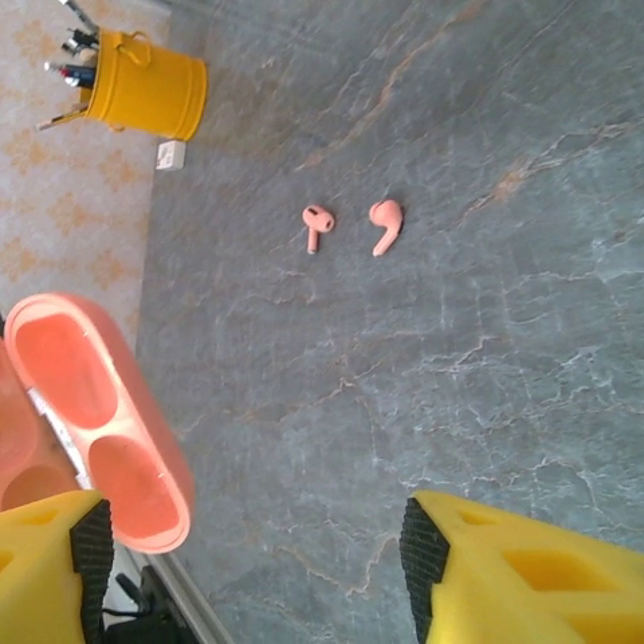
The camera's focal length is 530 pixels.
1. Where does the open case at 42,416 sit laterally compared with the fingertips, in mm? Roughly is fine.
left 47 millimeters
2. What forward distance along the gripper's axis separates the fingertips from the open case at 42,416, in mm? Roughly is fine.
roughly 25 millimeters
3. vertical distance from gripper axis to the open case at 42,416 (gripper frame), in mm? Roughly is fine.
up 3 millimeters
